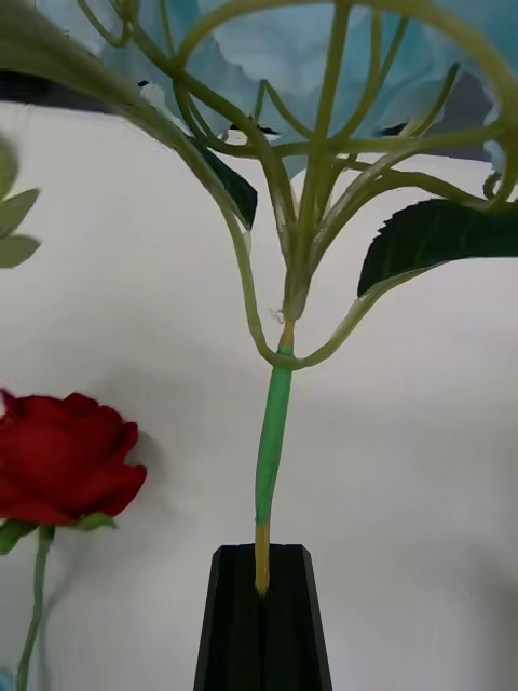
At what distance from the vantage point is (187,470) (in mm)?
254

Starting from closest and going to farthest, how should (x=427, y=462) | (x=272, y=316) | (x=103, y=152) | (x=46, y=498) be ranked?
(x=46, y=498) < (x=427, y=462) < (x=272, y=316) < (x=103, y=152)

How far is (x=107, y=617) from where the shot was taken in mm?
236

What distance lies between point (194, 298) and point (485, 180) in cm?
21.1

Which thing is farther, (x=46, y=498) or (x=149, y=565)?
(x=149, y=565)

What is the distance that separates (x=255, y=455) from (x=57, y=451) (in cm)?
10.7

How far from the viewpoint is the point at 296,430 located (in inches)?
9.89

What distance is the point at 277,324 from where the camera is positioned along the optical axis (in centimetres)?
27.2

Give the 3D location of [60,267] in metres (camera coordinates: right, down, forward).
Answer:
(-0.142, -0.059, 0.311)

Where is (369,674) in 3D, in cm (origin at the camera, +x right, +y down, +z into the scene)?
(5.8, 16.4, 21.1)

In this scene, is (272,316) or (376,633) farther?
(272,316)

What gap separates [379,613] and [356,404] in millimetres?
110

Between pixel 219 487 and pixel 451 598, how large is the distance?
0.134 metres

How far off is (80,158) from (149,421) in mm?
225

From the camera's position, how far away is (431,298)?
0.263 m

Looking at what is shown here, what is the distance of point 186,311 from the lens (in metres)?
0.285

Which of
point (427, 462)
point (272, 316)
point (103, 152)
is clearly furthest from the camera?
point (103, 152)

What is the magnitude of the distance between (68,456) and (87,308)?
122mm

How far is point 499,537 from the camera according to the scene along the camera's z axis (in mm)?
220

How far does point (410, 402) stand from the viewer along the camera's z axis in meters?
0.247

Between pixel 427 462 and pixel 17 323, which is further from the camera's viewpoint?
pixel 17 323

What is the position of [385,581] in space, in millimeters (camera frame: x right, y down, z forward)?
(70, 124, 222)

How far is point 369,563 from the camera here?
8.87 inches
